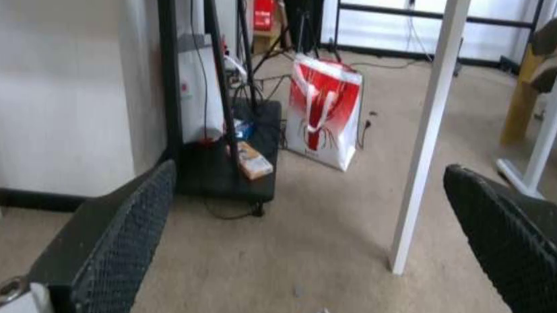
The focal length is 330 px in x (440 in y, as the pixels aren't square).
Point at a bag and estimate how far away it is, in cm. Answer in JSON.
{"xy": [323, 114], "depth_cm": 126.4}
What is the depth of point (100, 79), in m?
0.858
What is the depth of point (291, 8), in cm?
265.4
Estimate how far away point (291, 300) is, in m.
0.829
